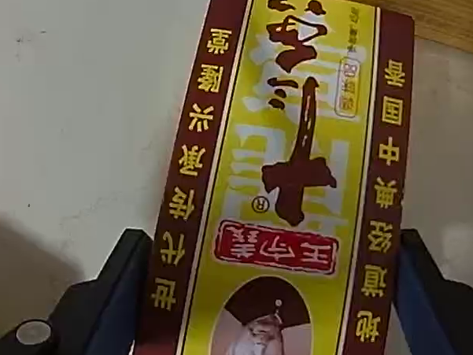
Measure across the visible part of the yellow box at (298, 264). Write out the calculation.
Actual size ~ 5.8 cm
Edge pixels: (155, 238), (394, 282)
Apparent size = sqrt((394 - 155)**2 + (282 - 238)**2) = 243 px
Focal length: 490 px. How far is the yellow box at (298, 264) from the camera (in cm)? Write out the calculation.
Distance from the camera = focal length * actual size / apparent size = 490 * 5.8 / 243 = 11.7 cm
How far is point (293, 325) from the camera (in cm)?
10.7
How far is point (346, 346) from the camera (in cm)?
10.5
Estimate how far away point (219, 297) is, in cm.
10.7
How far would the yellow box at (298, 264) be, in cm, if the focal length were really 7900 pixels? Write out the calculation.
Distance from the camera = focal length * actual size / apparent size = 7900 * 5.8 / 243 = 188.6 cm
